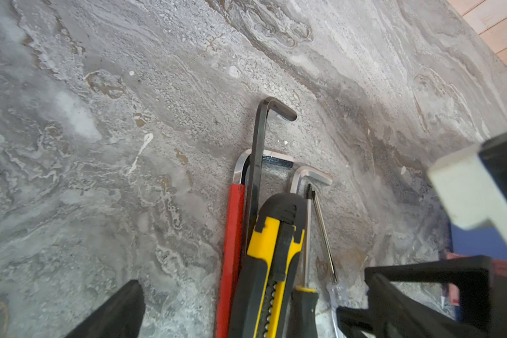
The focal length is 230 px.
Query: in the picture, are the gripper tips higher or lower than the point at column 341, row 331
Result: Higher
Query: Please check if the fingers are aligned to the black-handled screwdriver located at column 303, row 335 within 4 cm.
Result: No
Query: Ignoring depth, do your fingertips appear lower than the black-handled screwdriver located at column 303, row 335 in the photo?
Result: No
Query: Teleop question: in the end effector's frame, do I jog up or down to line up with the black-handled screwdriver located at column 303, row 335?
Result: Down
